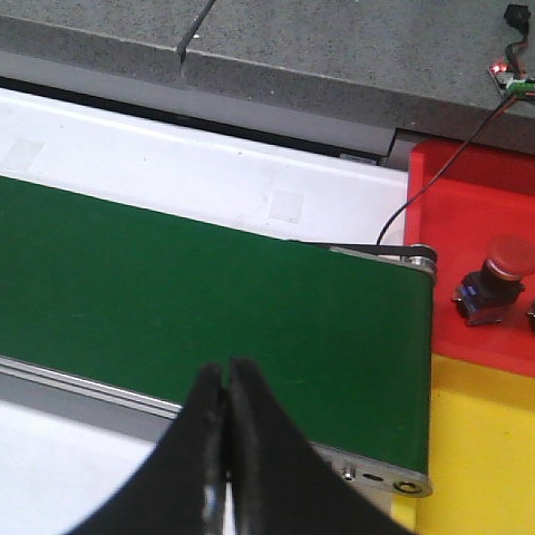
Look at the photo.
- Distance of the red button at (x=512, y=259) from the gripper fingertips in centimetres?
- 35.0 centimeters
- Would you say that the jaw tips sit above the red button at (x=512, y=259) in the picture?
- no
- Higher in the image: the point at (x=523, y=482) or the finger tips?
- the finger tips
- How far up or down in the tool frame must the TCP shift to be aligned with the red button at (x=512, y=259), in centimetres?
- 7.2 centimeters down
